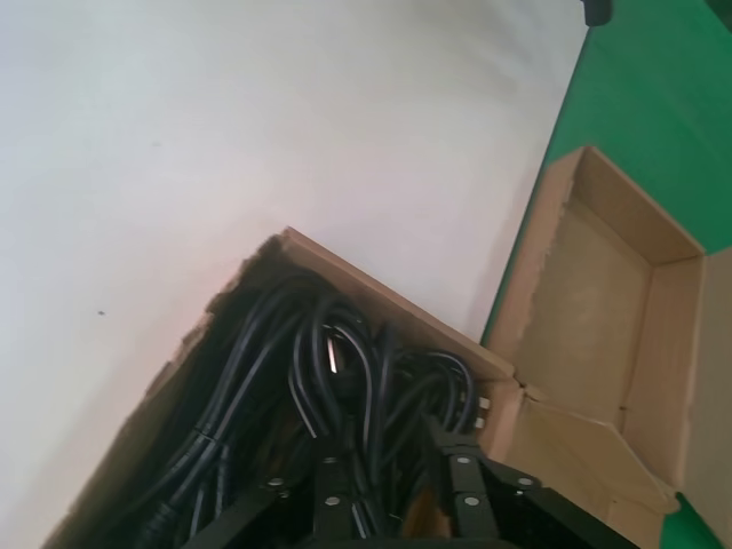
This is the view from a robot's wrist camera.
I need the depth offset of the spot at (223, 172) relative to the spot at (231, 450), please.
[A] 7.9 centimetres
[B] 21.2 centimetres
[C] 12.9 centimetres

[A]

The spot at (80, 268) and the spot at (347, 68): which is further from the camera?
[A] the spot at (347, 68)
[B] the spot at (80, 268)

[A]

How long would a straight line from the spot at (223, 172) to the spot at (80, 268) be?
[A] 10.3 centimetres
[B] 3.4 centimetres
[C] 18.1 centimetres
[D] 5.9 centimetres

[A]

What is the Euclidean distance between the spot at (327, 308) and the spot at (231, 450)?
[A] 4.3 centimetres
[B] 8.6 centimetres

[B]

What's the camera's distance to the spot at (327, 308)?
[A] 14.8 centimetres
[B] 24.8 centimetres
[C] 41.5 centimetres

[B]

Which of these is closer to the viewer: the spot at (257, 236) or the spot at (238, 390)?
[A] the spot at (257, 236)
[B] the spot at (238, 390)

[B]

